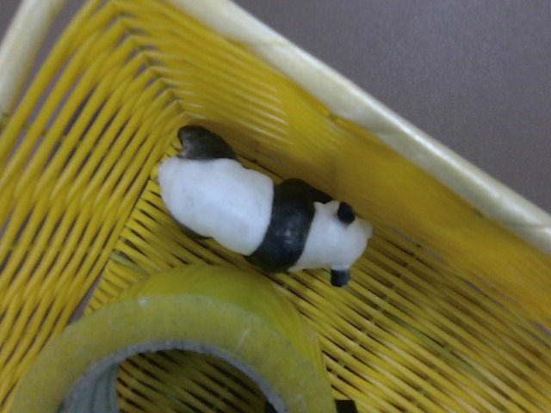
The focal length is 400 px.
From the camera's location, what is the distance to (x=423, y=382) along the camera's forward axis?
172 mm

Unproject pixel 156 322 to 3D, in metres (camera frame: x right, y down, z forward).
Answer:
(-0.032, 0.031, 0.105)

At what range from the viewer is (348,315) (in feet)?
0.565

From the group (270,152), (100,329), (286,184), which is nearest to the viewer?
(100,329)

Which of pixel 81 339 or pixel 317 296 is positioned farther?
pixel 317 296

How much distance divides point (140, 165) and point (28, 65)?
0.187 feet

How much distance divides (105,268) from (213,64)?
0.351ft

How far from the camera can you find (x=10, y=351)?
0.161m

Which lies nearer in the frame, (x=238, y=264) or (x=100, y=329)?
(x=100, y=329)

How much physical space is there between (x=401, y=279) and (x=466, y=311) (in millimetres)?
31

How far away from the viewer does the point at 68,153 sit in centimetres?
14.0

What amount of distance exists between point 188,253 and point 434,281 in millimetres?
107

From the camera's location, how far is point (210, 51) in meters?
0.124

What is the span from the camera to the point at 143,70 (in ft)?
0.472

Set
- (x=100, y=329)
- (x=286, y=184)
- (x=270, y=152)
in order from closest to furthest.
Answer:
(x=100, y=329)
(x=286, y=184)
(x=270, y=152)

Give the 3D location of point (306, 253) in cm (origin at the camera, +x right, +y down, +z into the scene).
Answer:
(1.0, 1.6, 13.3)

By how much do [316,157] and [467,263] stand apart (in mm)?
73

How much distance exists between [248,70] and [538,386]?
175mm

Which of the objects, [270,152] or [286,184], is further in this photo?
[270,152]

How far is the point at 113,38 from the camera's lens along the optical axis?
13.0 centimetres

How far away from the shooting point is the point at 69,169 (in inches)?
5.67

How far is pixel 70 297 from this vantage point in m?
0.173

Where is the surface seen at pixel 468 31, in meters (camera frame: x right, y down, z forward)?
(0.083, -0.075, 0.171)
